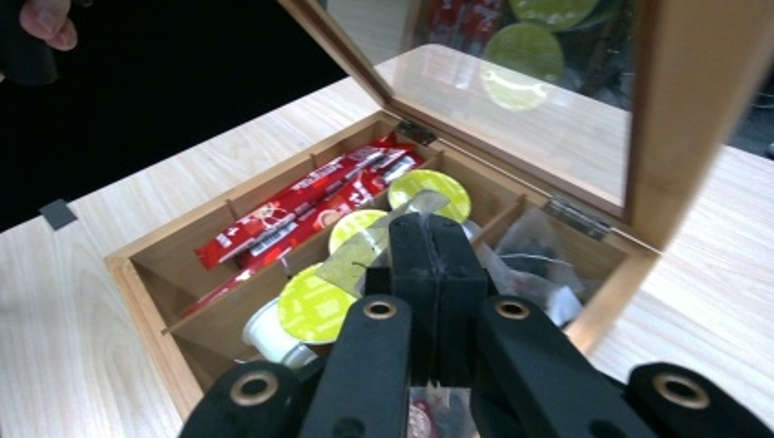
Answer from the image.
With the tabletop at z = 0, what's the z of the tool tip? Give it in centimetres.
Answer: 16.6
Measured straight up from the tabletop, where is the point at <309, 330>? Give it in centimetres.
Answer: 8.2
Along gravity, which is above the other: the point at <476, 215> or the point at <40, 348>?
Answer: point at <476, 215>
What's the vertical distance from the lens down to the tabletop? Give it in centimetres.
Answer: 25.1
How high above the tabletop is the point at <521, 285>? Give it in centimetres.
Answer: 7.3
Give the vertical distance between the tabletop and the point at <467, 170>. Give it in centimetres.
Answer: 7.3
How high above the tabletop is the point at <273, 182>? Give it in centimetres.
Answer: 7.2
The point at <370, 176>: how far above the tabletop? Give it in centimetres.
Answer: 7.9
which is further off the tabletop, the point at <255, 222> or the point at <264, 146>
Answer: point at <255, 222>
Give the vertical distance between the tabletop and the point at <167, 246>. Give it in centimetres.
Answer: 6.8
